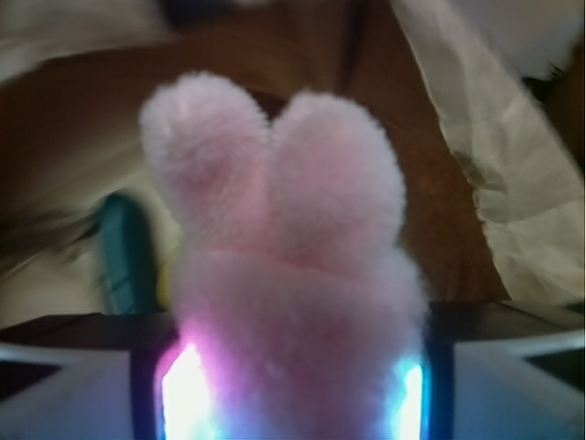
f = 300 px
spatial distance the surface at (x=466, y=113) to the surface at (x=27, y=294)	19 centimeters
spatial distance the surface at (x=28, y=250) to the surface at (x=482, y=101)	18 centimeters
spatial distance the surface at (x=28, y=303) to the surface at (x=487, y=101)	19 centimeters
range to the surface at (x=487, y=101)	6 centimeters
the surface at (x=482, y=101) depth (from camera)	6 centimeters
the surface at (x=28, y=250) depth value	14 centimeters
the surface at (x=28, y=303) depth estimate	14 centimeters
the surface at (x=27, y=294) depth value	14 centimeters
